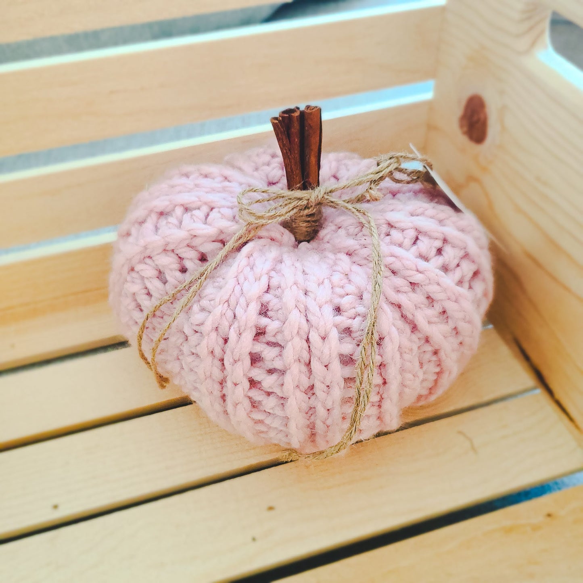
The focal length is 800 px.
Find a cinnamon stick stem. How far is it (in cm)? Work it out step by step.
Pixel: (301, 162)
Opposite edges: (298, 108), (305, 241)
Apparent size = √((305 - 298)² + (241 - 108)²) = 133 px
Real size ≈ 6.6 cm
Depth = focal length × real size / apparent size = 800 × 6.6 / 133 = 39.7 cm
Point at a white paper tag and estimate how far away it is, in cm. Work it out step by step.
Pixel: (452, 195)
Opposite edges: (408, 145), (504, 249)
Apparent size = √((504 - 408)² + (249 - 145)²) = 142 px
Real size ≈ 7.5 cm
Depth = focal length × real size / apparent size = 800 × 7.5 / 142 = 42.3 cm
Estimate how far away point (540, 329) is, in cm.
45.6
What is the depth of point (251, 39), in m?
0.45
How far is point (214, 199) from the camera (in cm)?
40.4
